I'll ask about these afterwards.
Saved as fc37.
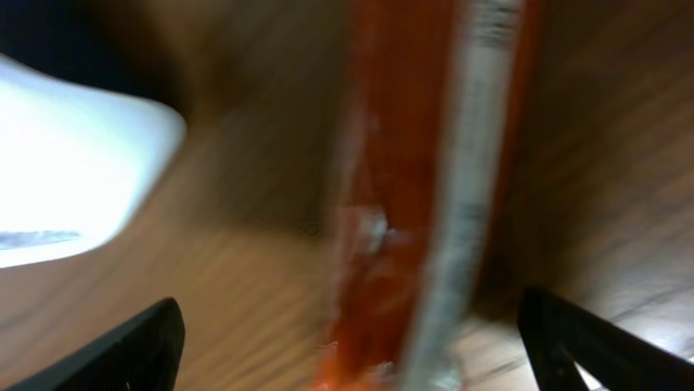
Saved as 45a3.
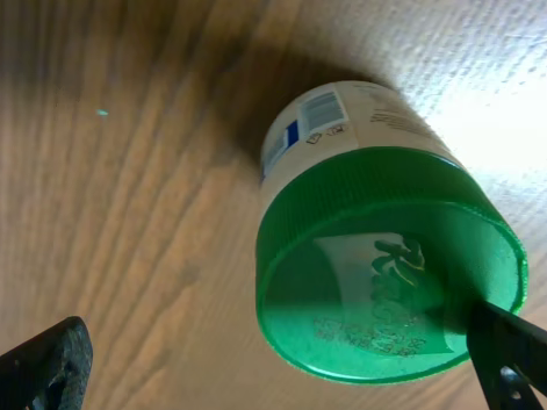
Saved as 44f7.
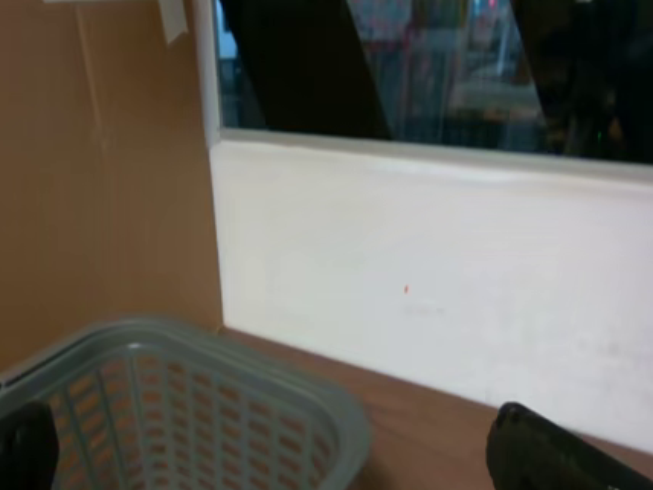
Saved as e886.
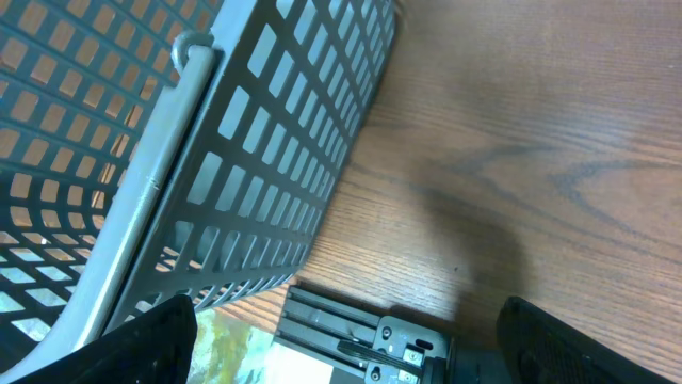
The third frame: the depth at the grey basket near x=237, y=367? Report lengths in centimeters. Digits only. 43.7
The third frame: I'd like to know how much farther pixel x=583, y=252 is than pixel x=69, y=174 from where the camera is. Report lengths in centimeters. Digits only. 9.6
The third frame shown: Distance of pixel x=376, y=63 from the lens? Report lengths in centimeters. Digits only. 69.7
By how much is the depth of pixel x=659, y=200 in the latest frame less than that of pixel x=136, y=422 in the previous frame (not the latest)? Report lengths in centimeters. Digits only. 19.6
